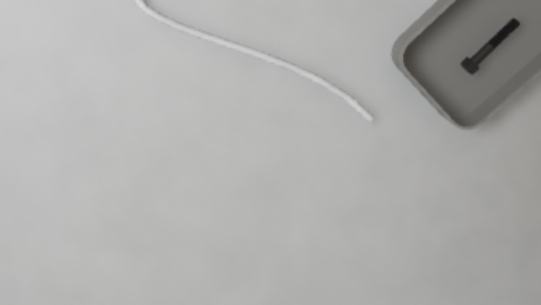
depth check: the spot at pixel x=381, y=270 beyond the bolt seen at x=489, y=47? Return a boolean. true
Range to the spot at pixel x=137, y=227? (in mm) approximately 441 millimetres
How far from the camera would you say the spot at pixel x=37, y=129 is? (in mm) approximately 410 millimetres
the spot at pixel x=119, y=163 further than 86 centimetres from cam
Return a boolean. false
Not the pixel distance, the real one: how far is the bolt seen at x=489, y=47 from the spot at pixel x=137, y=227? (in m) approximately 0.319 metres
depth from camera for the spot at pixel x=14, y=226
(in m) approximately 0.437 metres
